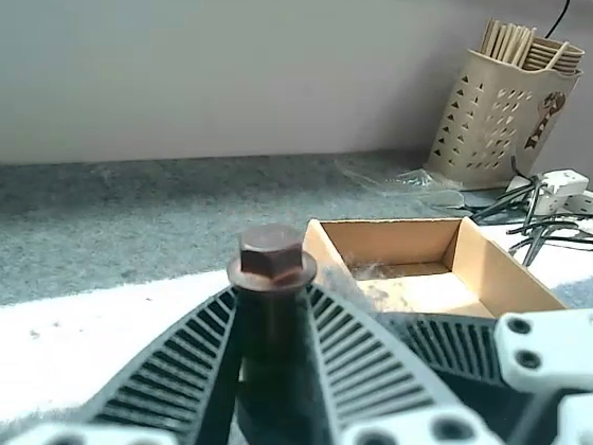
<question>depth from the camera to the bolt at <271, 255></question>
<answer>About 108 mm.</answer>
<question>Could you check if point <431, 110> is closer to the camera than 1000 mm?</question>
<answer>Yes.</answer>
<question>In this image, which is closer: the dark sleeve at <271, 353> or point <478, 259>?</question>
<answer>The dark sleeve at <271, 353>.</answer>
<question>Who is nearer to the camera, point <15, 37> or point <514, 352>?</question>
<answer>Point <514, 352>.</answer>
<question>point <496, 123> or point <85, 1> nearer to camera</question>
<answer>Point <85, 1>.</answer>
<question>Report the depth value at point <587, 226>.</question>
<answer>About 586 mm.</answer>
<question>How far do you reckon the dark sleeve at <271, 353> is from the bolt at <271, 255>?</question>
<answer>About 27 mm.</answer>
